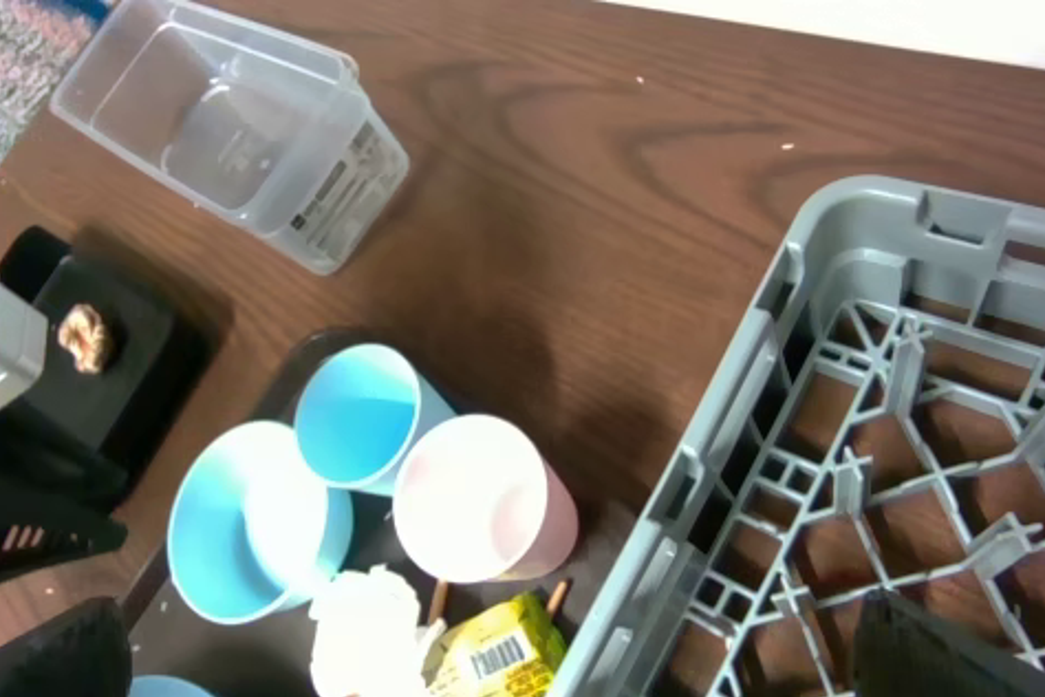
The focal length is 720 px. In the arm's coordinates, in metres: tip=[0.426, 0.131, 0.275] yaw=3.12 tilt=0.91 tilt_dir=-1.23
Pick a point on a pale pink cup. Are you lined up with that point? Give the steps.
Pale pink cup: pixel (483, 504)
Going straight down, the gripper lands at: (739, 684)
Error right in the picture: about -0.113 m
Error up in the picture: about 0.086 m
Picture right, in the arm's axes = (cos(yaw), sin(yaw)) = (cos(3.12), sin(3.12)) = (-1.000, 0.022)
Picture up, in the arm's axes = (-sin(yaw), cos(yaw)) = (-0.022, -1.000)
Move = error right * picture right + error up * picture up = -0.113 * (-1.000, 0.022) + 0.086 * (-0.022, -1.000) = (0.111, -0.088) m
Goal = tip + move = (0.426, 0.131) + (0.111, -0.088) = (0.537, 0.043) m
Distance to move = sqrt(0.111^2 + (-0.088)^2) = 0.142 m
Lined up (within 0.02 m)? 0.142 >= 0.02, so no
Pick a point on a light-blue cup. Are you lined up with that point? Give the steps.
Light-blue cup: pixel (263, 521)
Going straight down, the gripper lands at: (739, 684)
Error right in the picture: about -0.287 m
Error up in the picture: about 0.097 m
Picture right, in the arm's axes = (cos(yaw), sin(yaw)) = (cos(3.12), sin(3.12)) = (-1.000, 0.022)
Picture up, in the arm's axes = (-sin(yaw), cos(yaw)) = (-0.022, -1.000)
Move = error right * picture right + error up * picture up = -0.287 * (-1.000, 0.022) + 0.097 * (-0.022, -1.000) = (0.285, -0.103) m
Goal = tip + move = (0.426, 0.131) + (0.285, -0.103) = (0.711, 0.028) m
Distance to move = sqrt(0.285^2 + (-0.103)^2) = 0.303 m
Lined up (within 0.02 m)? 0.303 >= 0.02, so no
